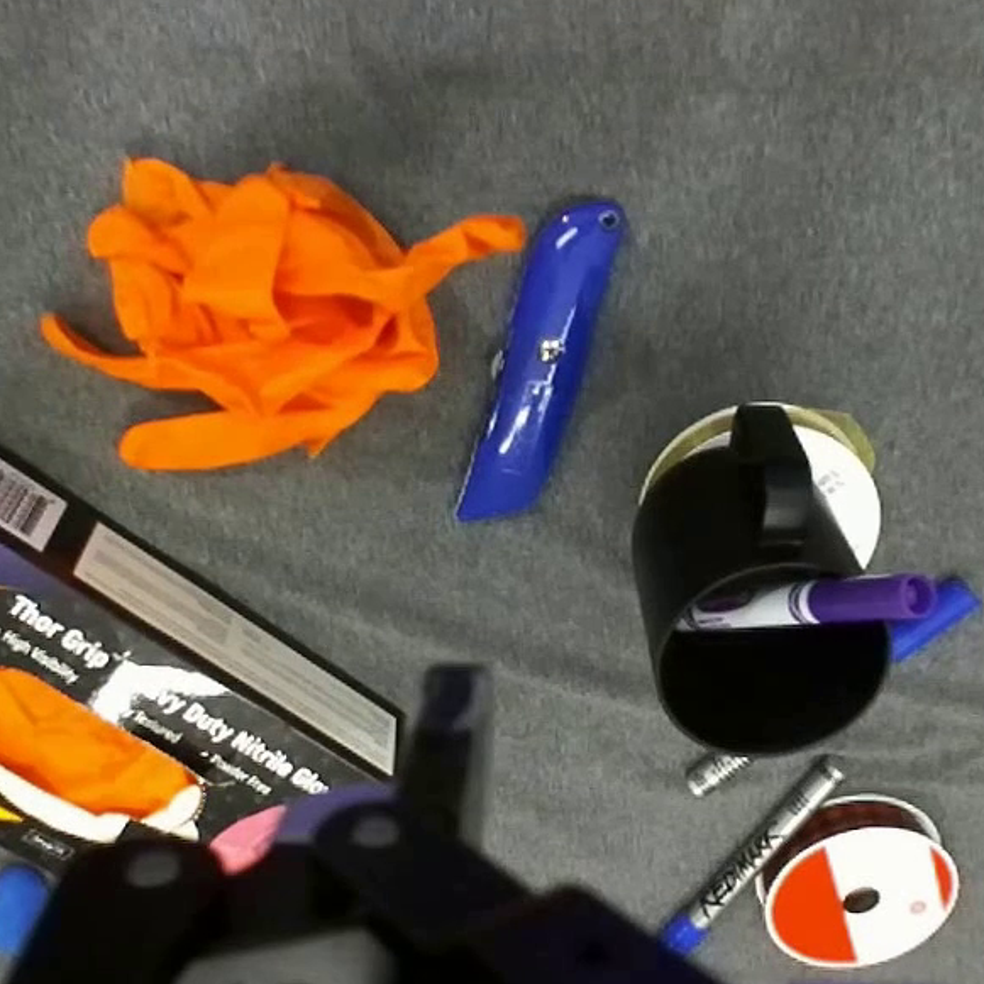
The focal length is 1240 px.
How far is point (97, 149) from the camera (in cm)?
44.2
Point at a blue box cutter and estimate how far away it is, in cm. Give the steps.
Position in the image: (544, 366)
Endpoints: (499, 516), (587, 201)
Size in pixels = √((587 - 499)² + (516 - 201)²) = 327 px
Actual size ≈ 13.3 cm
Distance from the camera = focal length × actual size / size in pixels = 1240 × 13.3 / 327 = 50.4 cm
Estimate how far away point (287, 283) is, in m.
0.42
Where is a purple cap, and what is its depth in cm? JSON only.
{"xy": [864, 600], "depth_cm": 39.2}
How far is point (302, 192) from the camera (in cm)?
42.9
